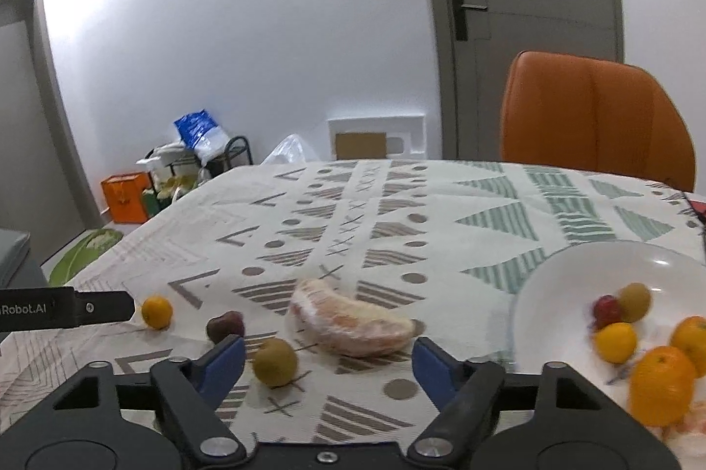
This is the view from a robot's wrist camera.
> What does the green-brown fruit measure across? Round it. Reply in plain English.
About 3 centimeters, judging by the image.
> how far away is the wrapped pomelo wedge seen at (351, 324) from the green-brown fruit seen at (275, 362)
Round it. Reply in plain English.
Around 5 centimeters, point to point.
> i need the depth for the white plate
Round it. Reply in plain English.
It's about 19 centimeters away.
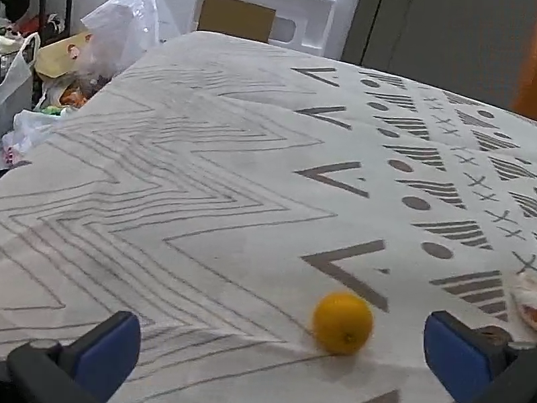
> how far away is the tablecloth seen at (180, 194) from the small orange seen at (343, 324)
Round it. Reply in plain English.
Around 11 centimeters, point to point.
> i need the depth for the tablecloth
Round it. Reply in plain English.
It's about 25 centimeters away.
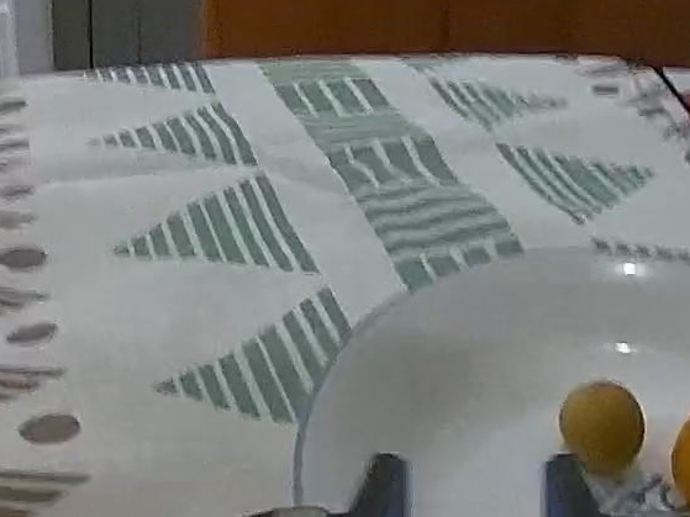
> i need the depth for the small brownish-green fruit
Round it. Reply in plain English.
It's about 27 centimeters away.
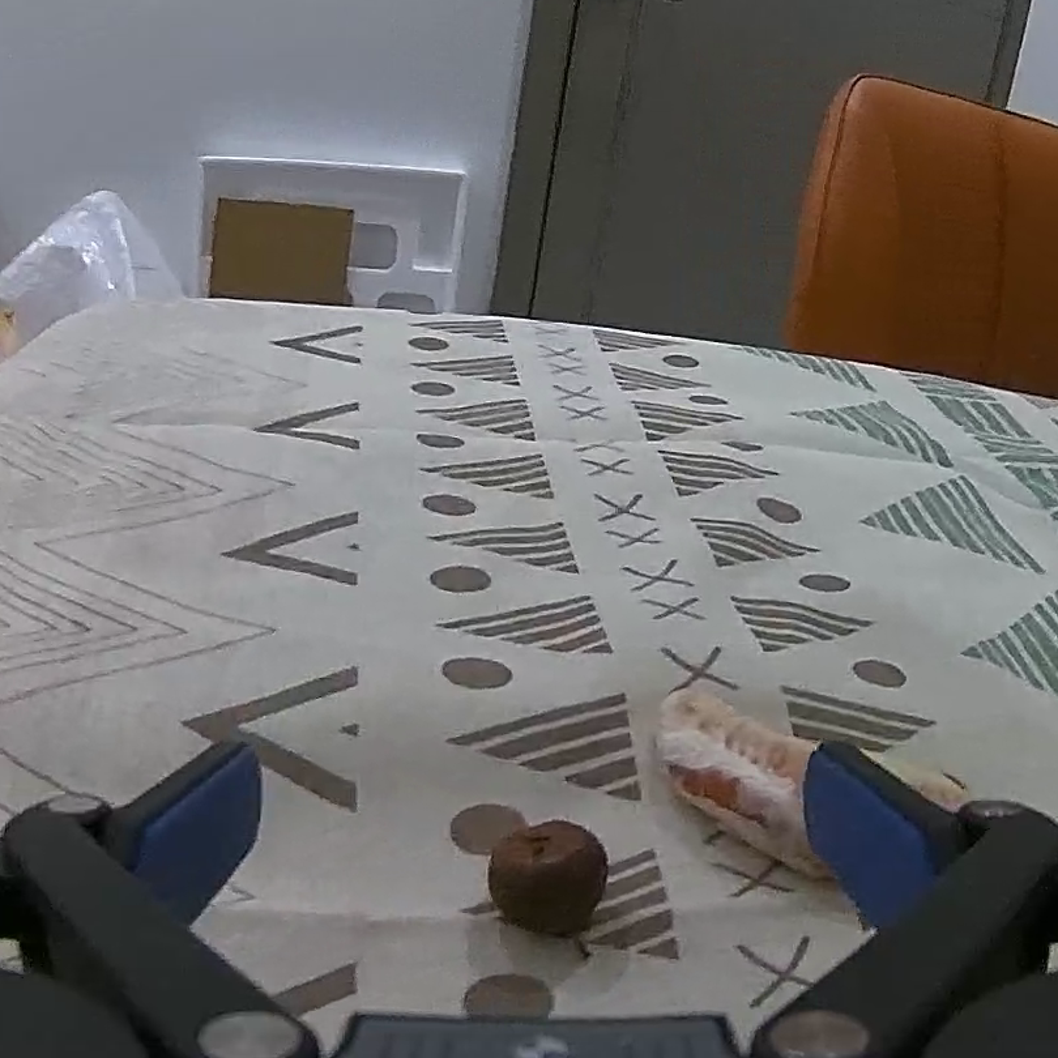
> i need the depth for the orange chair
Round it. Reply in plain English.
It's about 76 centimeters away.
